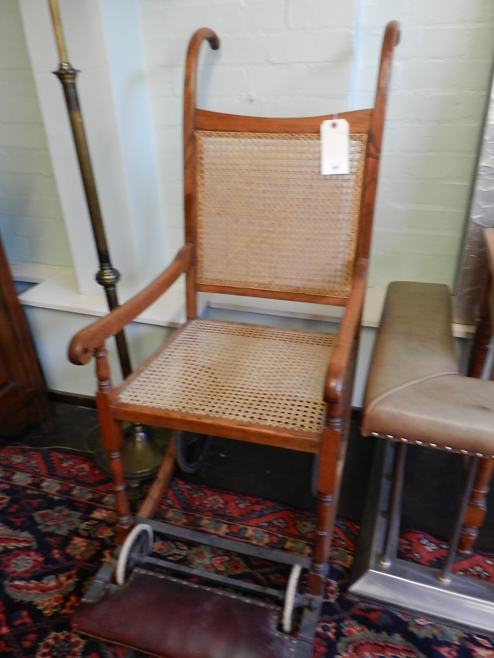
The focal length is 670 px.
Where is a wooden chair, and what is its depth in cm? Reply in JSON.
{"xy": [255, 255], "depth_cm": 154.1}
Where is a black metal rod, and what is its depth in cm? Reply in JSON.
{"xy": [460, 521], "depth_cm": 129.1}
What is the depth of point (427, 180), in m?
1.638
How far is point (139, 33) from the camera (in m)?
1.638
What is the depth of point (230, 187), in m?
1.521
